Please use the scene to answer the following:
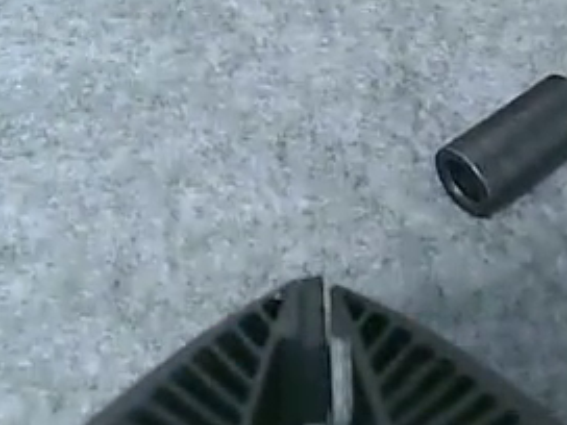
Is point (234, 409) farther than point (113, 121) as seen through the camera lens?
No

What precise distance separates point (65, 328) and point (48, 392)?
0.044ft

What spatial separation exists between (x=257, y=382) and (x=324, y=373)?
12 mm

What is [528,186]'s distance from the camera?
0.202 meters

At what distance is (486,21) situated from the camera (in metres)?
0.235

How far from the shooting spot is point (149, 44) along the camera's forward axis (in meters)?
0.235

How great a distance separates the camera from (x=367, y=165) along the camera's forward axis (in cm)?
21.5

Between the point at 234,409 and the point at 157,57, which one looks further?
the point at 157,57

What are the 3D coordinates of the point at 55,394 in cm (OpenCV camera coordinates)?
(-4.4, 3.5, 19.2)

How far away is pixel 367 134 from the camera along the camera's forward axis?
0.719ft

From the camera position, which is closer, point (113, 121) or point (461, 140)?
point (461, 140)

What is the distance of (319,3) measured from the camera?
240 millimetres

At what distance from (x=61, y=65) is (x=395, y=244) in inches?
3.65

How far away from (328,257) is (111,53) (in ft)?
0.252

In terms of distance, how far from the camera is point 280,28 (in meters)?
0.236

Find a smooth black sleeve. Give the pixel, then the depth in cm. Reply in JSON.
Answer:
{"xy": [515, 148], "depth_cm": 19.7}

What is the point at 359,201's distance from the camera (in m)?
0.211

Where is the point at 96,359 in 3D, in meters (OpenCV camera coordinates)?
(-0.037, 0.029, 0.195)
